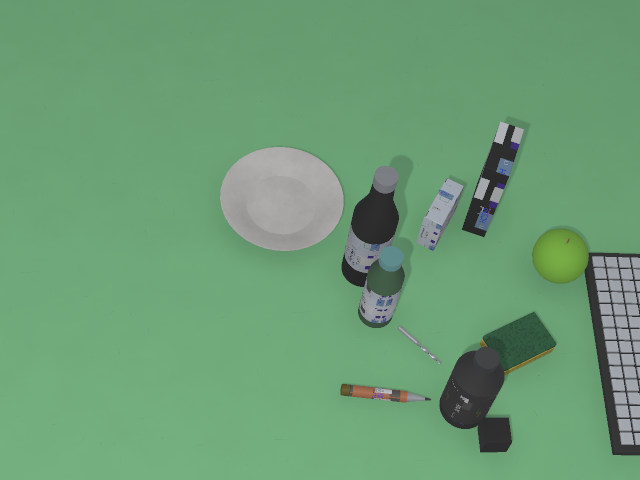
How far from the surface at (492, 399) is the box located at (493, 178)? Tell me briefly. approx 1.0 feet
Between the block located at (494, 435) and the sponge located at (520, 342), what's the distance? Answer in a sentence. I get 0.5 feet.
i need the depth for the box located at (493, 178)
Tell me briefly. Approximately 5.3 feet.
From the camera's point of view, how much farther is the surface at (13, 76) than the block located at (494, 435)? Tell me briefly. Just about 0.9 feet.
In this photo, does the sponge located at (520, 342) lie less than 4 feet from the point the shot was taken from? no
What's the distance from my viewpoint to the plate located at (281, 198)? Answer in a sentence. The depth is 5.7 feet.
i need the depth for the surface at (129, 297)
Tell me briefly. Close to 5.4 feet.
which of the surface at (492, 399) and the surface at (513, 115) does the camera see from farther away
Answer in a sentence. The surface at (513, 115) is further.
